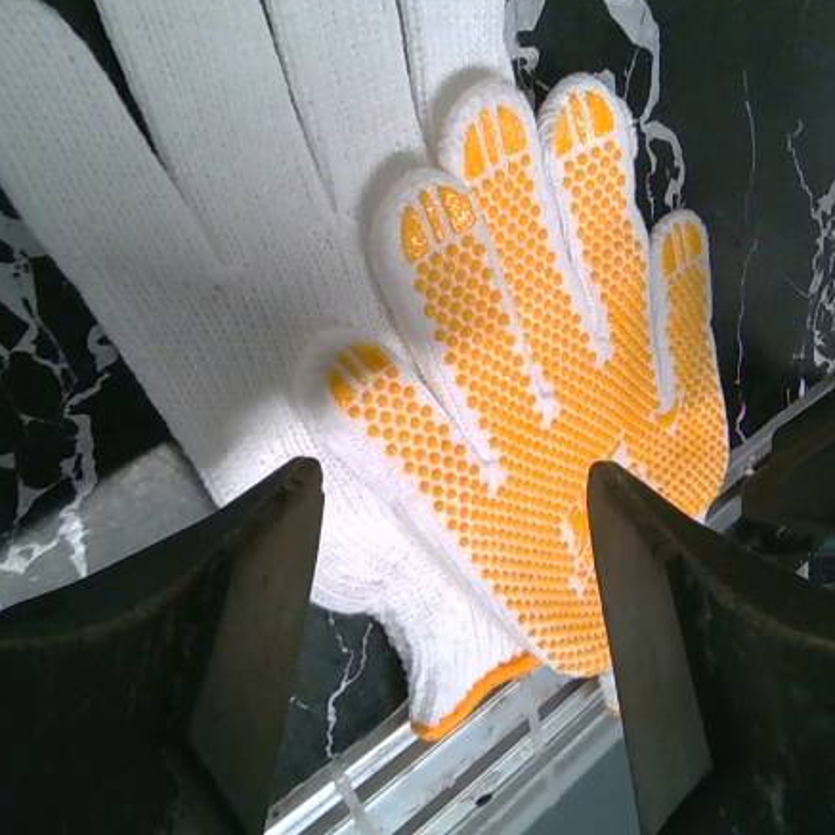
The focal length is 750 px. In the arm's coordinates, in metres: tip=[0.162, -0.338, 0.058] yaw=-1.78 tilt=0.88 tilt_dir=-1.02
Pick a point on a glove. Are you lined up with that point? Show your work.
Glove: pixel (211, 241)
Where the gripper would land if it went straight down: (360, 430)
Offset right in the picture ~ -0.028 m
Offset up in the picture ~ 0.045 m
Picture right, in the arm's axes = (cos(yaw), sin(yaw)) = (cos(-1.78), sin(-1.78)) = (-0.208, -0.978)
Picture up, in the arm's axes = (-sin(yaw), cos(yaw)) = (0.978, -0.208)
Move = offset right * picture right + offset up * picture up = -0.028 * (-0.208, -0.978) + 0.045 * (0.978, -0.208) = (0.050, 0.018) m
New position = tip + move = (0.162, -0.338) + (0.050, 0.018) = (0.212, -0.320) m
Distance to move = sqrt(0.050**2 + 0.018**2) = 0.053 m
Lined up (within 0.02 m)? 0.053 >= 0.02, so no
